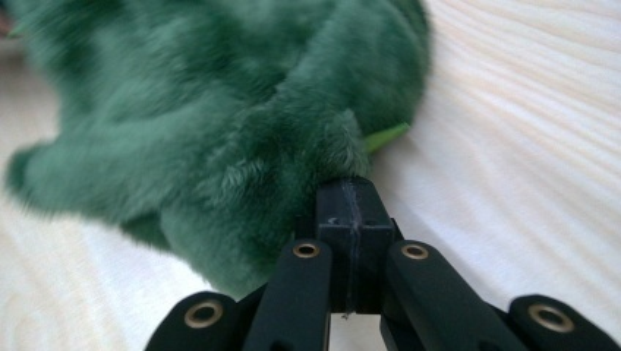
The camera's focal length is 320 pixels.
| the plush located at (220, 125) camera depth | 3.3 inches |
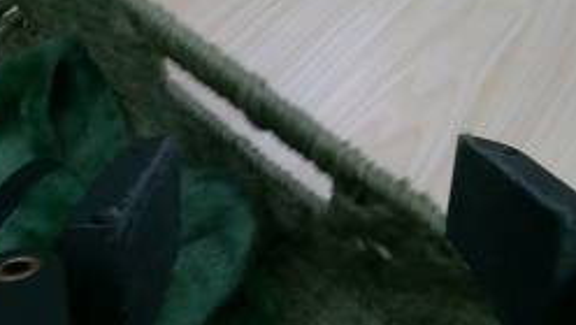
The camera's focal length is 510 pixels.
| the green plush cloth located at (59, 114) camera depth | 9.5 inches |
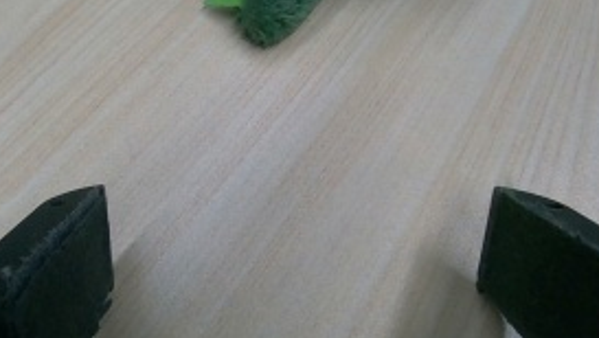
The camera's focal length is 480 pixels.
| point (194, 47) camera depth | 5.3 inches |
